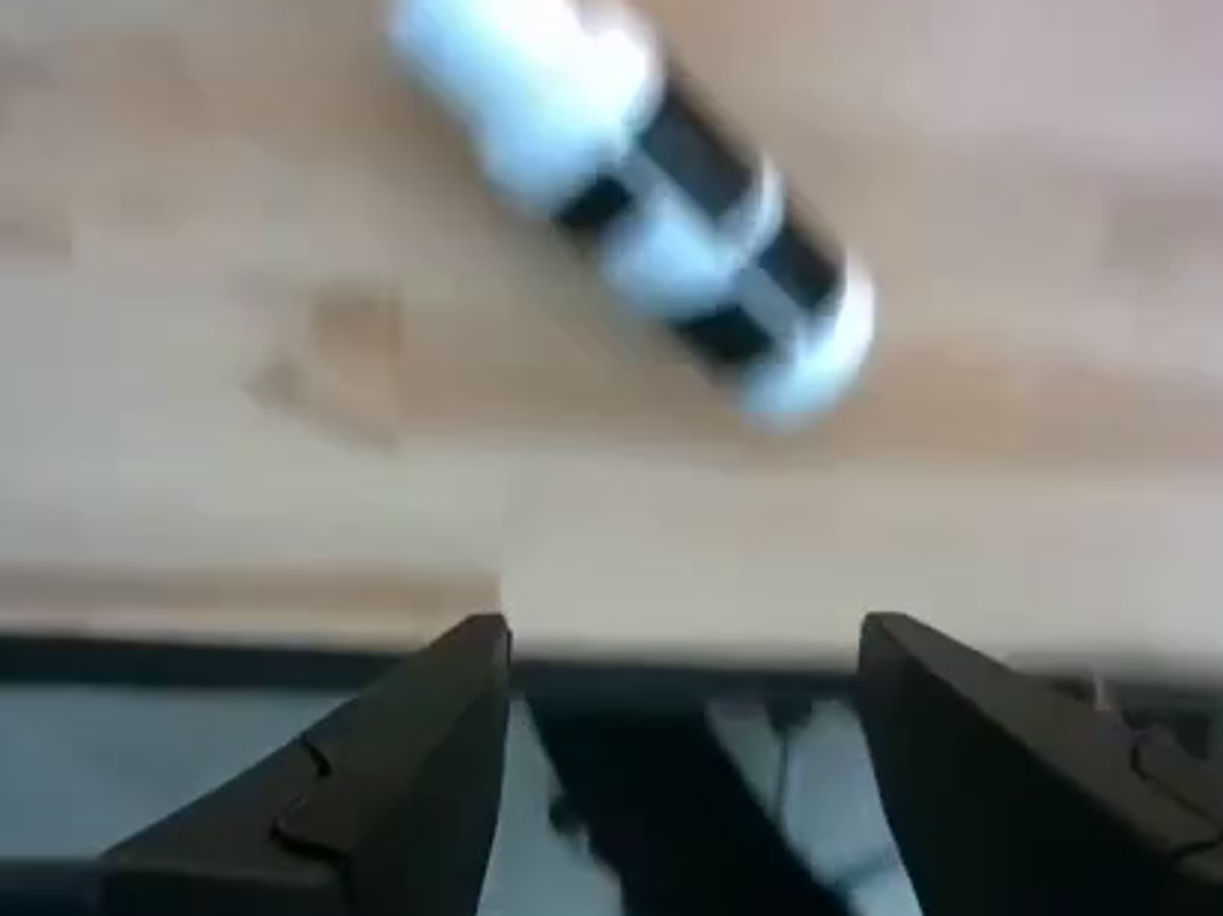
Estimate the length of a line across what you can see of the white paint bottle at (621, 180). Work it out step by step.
Actual size ≈ 2.9 cm
Edge pixels: (567, 230), (702, 108)
Size in pixels = √((702 - 567)² + (230 - 108)²) = 182 px
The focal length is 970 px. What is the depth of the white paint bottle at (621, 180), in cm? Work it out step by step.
Distance from the camera = focal length · actual size / size in pixels = 970 · 2.9 / 182 = 15.5 cm
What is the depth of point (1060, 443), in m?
0.24
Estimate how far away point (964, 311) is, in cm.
21.3
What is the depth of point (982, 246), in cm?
20.4
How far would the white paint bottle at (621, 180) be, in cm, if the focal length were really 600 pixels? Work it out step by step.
Distance from the camera = focal length · actual size / size in pixels = 600 · 2.9 / 182 = 9.6 cm
